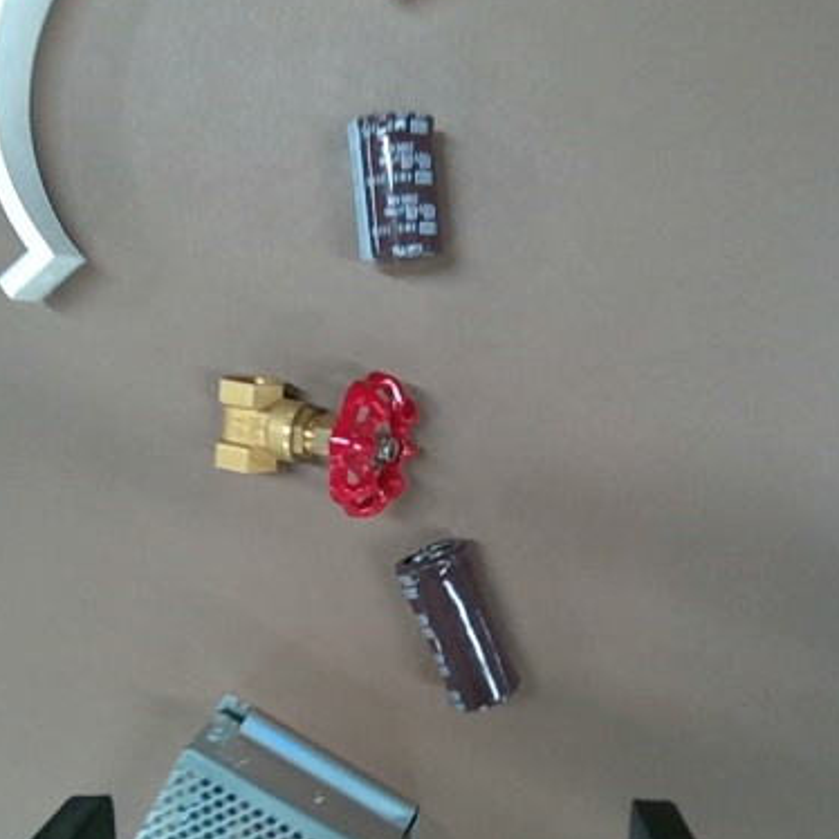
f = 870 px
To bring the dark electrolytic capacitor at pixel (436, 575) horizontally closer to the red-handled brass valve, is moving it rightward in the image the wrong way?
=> yes
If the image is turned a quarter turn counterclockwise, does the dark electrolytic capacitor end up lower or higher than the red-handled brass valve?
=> higher
